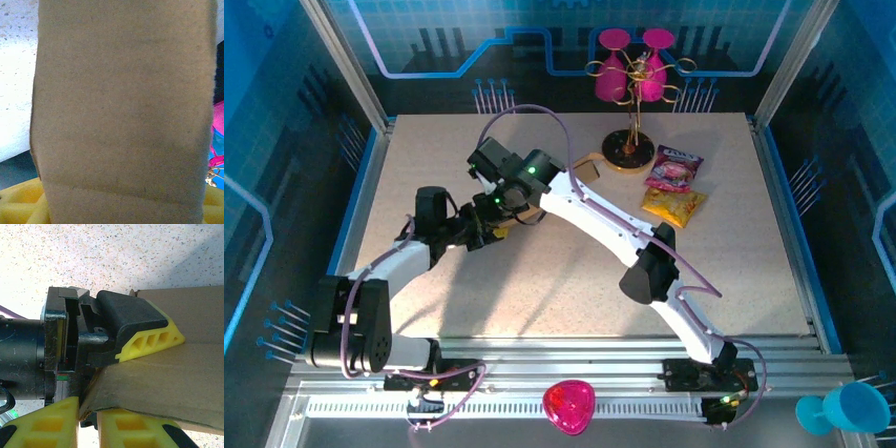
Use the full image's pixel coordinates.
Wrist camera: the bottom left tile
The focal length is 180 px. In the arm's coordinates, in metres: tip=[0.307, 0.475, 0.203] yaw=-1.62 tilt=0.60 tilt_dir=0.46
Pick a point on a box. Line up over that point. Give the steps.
Box: at (201, 373)
Where the gripper would land: (87, 405)
Offset right in the picture ≈ 0.055 m
Offset up in the picture ≈ 0.016 m
Picture right, in the arm's axes = (cos(yaw), sin(yaw)) = (cos(-1.62), sin(-1.62)) = (-0.049, -0.999)
Picture up, in the arm's axes = (-sin(yaw), cos(yaw)) = (0.999, -0.049)
Move = offset right · picture right + offset up · picture up = 0.055 · (-0.049, -0.999) + 0.016 · (0.999, -0.049) = (0.013, -0.056) m
Goal = tip + move = (0.307, 0.475) + (0.013, -0.056) = (0.320, 0.419) m
Length of the move = √(0.013² + (-0.056)²) = 0.057 m
Lined up before moving (within 0.02 m)? 0.057 ≥ 0.02, so no
